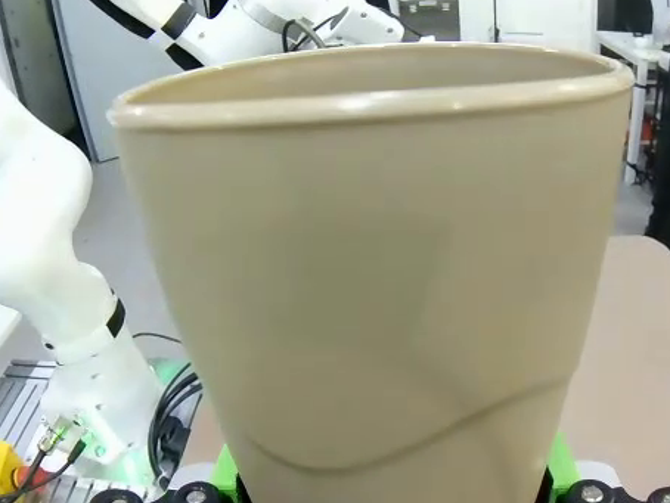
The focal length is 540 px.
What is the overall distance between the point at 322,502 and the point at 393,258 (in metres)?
0.05

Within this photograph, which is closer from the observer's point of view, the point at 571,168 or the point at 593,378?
the point at 571,168

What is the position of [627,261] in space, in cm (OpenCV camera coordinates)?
(38.4, 1.2, 63.1)

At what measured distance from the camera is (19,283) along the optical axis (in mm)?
471

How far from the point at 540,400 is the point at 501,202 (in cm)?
4.0

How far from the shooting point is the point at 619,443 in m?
0.41

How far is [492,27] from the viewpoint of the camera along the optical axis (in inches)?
136.26

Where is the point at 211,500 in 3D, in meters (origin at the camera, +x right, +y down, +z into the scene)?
(-0.026, 0.050, 0.099)

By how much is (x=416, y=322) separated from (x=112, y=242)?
3028mm

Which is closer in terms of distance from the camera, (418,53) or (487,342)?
(487,342)

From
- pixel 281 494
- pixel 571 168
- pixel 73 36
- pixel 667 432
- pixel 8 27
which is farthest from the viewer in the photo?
pixel 8 27

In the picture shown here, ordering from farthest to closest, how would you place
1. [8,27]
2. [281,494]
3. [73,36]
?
[8,27]
[73,36]
[281,494]

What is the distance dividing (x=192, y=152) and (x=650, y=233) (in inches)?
94.24

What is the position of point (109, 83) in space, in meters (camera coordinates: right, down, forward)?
(-1.734, -1.277, 3.718)

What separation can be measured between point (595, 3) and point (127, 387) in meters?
3.97

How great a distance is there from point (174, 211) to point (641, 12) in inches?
171.83

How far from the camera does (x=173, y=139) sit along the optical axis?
60 mm

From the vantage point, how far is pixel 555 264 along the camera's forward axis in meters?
0.07

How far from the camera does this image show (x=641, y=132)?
2.45m

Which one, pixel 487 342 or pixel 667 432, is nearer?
pixel 487 342

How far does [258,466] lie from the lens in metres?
0.09

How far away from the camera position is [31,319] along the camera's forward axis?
1.760 ft

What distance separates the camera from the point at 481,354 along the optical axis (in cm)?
6.9
